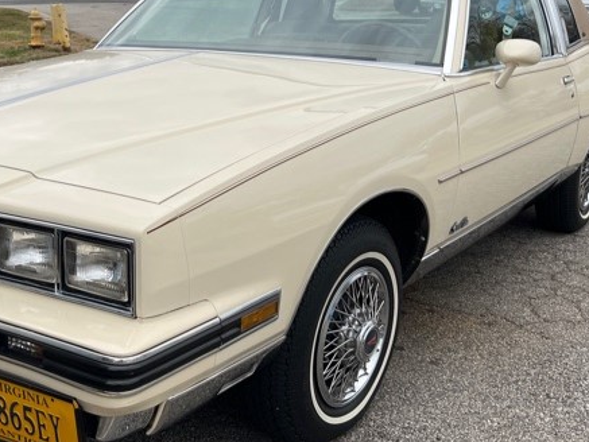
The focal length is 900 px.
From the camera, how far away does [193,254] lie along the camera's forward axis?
209cm

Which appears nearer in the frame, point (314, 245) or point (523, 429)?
point (314, 245)

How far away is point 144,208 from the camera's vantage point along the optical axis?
205 centimetres

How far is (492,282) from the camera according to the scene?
446cm

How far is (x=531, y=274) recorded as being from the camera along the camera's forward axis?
15.1 feet

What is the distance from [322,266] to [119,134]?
2.24 feet

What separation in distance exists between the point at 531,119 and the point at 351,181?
61.3 inches

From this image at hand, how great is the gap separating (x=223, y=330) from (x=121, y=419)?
1.04 feet

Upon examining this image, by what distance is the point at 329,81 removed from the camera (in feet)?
10.5

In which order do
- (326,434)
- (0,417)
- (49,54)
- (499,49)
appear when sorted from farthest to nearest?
(49,54), (499,49), (326,434), (0,417)

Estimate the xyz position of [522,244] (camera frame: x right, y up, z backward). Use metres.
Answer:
(1.22, -0.13, -5.07)

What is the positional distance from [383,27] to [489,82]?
1.51ft

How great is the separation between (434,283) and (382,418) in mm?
1435

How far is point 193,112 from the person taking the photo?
8.95 feet

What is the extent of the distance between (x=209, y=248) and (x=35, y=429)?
0.60 meters

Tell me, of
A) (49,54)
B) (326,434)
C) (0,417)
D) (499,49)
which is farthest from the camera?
(49,54)

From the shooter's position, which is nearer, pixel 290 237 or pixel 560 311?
pixel 290 237

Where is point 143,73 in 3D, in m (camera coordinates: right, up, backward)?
(-0.55, 0.54, -3.29)

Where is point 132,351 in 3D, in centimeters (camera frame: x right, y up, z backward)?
(-35, -29, -196)

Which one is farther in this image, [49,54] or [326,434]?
[49,54]

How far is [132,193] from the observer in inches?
83.2

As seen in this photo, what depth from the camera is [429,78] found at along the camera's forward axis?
3.32 metres

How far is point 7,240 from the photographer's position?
7.01 ft
